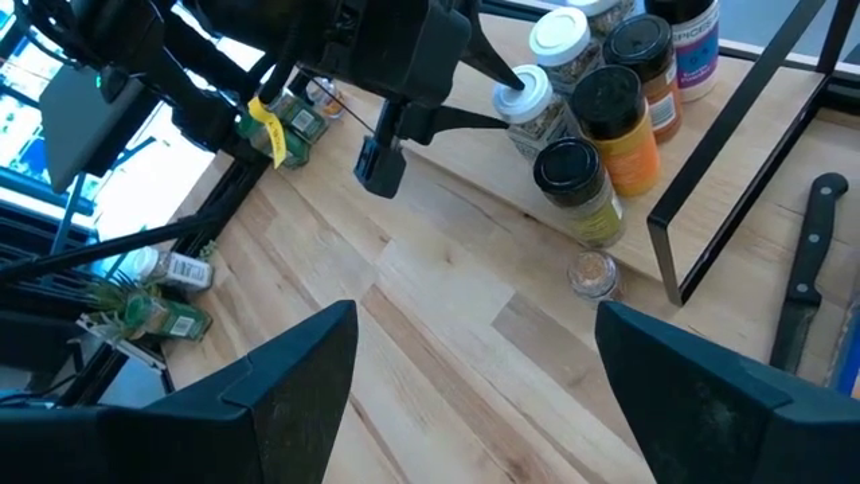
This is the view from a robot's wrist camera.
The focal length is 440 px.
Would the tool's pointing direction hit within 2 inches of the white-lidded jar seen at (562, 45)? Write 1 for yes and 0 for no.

0

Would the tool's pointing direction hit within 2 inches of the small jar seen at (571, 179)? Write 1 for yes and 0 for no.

0

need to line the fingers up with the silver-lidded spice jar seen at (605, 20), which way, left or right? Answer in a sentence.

Horizontally, the silver-lidded spice jar seen at (605, 20) is offset from the gripper to the right.

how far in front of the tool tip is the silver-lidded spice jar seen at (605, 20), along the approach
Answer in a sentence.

Only counting the approach direction, the silver-lidded spice jar seen at (605, 20) is forward of the fingertip plane by 10.9 inches.

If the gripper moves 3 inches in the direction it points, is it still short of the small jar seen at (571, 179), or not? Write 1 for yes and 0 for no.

1

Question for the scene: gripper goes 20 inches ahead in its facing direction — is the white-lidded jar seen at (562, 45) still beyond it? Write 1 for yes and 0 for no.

0

